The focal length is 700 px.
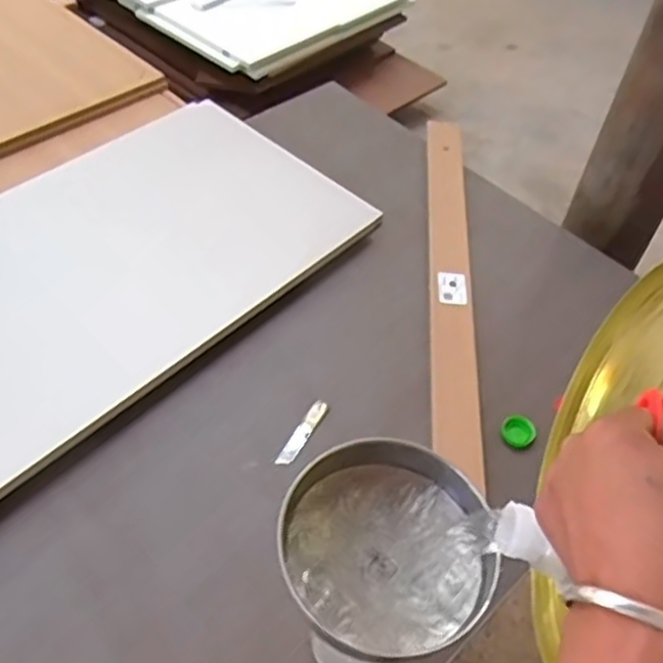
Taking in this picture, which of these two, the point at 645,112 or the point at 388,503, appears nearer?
the point at 388,503

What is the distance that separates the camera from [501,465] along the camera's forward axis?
2.768 ft

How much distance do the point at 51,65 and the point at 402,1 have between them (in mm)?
1144

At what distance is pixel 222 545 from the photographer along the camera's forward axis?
0.77 meters

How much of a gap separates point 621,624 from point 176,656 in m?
0.52

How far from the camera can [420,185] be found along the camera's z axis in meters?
1.12

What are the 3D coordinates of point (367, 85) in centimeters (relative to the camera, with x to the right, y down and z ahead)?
(11.2, -75.7, 215.8)

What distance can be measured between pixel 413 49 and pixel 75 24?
119.6cm

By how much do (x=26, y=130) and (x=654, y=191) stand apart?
4.173 ft

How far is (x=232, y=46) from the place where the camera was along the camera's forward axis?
6.248 ft

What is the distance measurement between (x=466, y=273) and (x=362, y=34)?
141.9 cm

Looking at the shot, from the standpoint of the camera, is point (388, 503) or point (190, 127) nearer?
point (388, 503)

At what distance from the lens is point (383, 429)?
0.87 meters

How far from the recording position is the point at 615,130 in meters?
1.10

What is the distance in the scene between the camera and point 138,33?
2103 mm

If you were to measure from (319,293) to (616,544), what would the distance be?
733 millimetres

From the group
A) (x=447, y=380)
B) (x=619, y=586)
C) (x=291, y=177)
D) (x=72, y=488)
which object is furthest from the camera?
(x=291, y=177)

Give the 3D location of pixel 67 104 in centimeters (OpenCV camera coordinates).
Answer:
(-60.0, -51.4, 159.2)

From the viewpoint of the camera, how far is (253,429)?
851 mm

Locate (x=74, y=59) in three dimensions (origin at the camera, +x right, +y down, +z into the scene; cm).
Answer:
(-61.3, -64.8, 167.3)

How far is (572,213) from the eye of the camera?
1.25 m

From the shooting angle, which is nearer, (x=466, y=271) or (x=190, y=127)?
(x=466, y=271)

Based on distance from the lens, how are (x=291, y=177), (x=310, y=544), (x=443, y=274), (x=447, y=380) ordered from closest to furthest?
(x=310, y=544) → (x=447, y=380) → (x=443, y=274) → (x=291, y=177)
